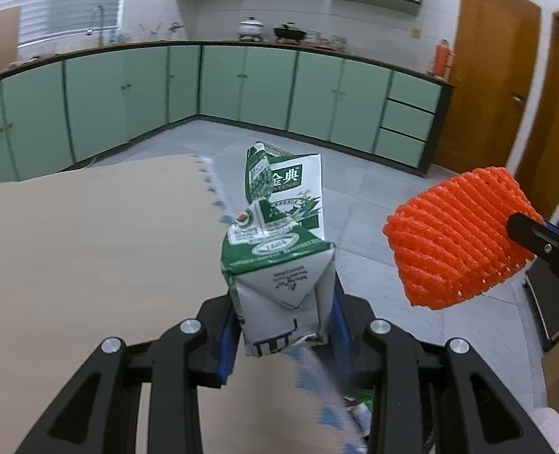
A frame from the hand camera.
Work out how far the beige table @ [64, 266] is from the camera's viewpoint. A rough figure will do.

0.2 metres

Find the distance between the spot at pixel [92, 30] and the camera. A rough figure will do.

1.3 metres

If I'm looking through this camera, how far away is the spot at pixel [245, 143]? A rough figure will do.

1.9 metres

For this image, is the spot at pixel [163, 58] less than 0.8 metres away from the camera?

no

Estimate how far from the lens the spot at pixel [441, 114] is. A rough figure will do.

1.6 metres

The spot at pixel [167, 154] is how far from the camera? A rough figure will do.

1.7 metres

